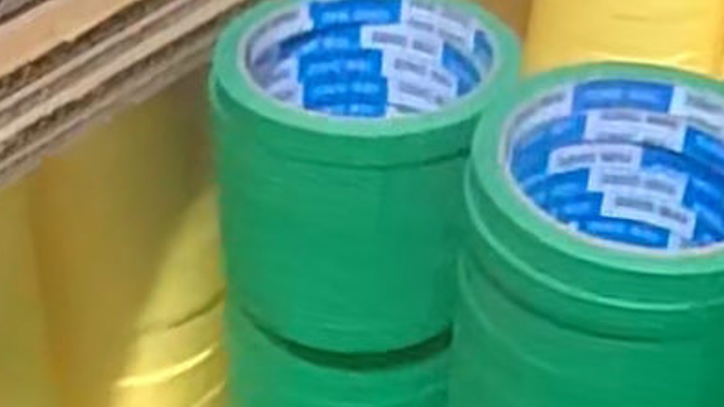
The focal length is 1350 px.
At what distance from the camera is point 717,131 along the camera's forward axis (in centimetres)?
39.6

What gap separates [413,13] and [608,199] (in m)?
0.090

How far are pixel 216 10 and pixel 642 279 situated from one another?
0.157 metres

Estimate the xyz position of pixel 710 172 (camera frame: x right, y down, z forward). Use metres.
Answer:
(0.105, -0.009, 0.410)

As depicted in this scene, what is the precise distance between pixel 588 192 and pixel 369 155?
78 millimetres

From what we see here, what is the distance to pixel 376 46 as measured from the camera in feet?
1.522

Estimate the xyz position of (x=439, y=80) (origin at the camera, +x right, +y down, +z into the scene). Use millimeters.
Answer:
(26, -41, 461)

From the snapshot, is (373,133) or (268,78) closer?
(373,133)

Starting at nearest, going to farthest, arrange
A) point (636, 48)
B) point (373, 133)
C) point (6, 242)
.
point (373, 133), point (6, 242), point (636, 48)

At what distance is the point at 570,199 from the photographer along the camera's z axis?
0.428 meters

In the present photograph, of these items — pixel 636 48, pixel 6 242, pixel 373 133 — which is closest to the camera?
pixel 373 133

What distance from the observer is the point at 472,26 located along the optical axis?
437 millimetres

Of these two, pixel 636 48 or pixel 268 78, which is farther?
pixel 636 48

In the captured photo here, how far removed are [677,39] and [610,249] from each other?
0.921ft

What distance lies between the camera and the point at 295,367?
47.4 centimetres

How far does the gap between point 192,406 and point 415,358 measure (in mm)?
132

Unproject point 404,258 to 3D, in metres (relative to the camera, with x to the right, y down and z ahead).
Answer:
(0.013, 0.017, 0.413)

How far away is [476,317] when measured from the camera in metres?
0.408

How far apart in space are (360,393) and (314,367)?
0.72 inches

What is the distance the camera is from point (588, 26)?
639 mm

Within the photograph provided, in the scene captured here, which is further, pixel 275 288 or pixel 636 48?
pixel 636 48

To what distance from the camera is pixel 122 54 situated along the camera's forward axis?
401 millimetres

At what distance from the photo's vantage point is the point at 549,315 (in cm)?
39.6
